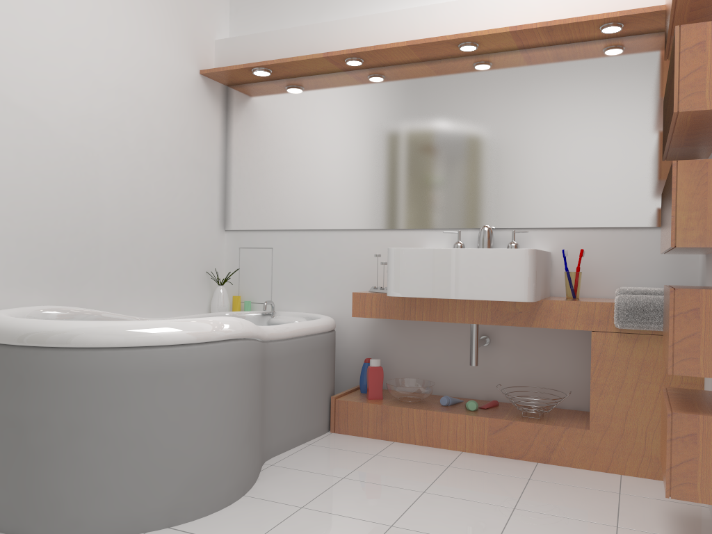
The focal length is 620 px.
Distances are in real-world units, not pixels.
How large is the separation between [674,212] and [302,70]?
7.53ft

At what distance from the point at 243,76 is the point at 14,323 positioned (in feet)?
7.01

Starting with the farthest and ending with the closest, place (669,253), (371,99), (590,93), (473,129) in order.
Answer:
(371,99) > (473,129) > (590,93) > (669,253)

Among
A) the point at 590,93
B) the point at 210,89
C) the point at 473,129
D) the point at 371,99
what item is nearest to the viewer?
the point at 590,93

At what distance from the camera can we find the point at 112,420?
6.15 feet

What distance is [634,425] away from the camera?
2520 millimetres

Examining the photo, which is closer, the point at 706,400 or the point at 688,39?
the point at 688,39

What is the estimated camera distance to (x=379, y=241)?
11.1 feet

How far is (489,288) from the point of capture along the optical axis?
2.58 metres

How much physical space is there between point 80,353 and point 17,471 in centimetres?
41

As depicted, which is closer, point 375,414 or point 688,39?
point 688,39

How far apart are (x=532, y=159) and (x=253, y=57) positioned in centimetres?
170

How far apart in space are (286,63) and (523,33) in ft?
4.09

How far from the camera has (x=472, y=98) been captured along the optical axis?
10.4ft

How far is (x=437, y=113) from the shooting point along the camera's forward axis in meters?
3.23

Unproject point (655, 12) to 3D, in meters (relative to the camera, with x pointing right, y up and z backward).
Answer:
(1.25, 1.07, -2.58)

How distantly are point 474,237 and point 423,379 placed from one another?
79 cm

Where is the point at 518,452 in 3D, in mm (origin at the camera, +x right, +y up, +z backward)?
(714, -818, -2713)

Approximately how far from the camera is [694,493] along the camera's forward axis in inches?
67.7

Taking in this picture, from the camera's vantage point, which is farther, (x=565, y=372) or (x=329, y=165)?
(x=329, y=165)

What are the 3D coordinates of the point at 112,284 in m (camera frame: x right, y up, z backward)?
(-1.18, -0.09, -2.99)

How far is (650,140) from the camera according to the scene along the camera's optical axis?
2.82 m

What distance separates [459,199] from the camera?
10.4ft
